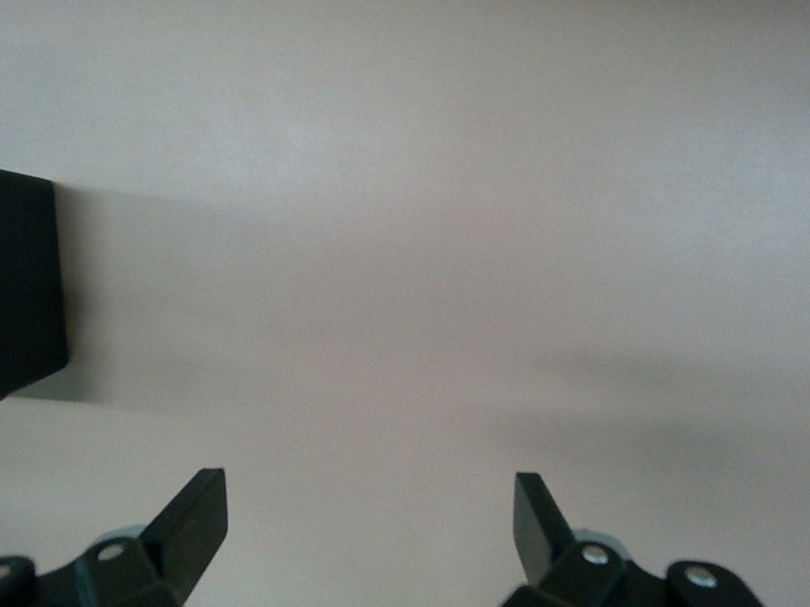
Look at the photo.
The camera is 51.7 cm above the table.
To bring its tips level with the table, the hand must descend 36.7 cm.
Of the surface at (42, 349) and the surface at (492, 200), the surface at (42, 349) is higher.
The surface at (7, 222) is 7.2 cm above the table.
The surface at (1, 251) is 8.2 cm above the table.
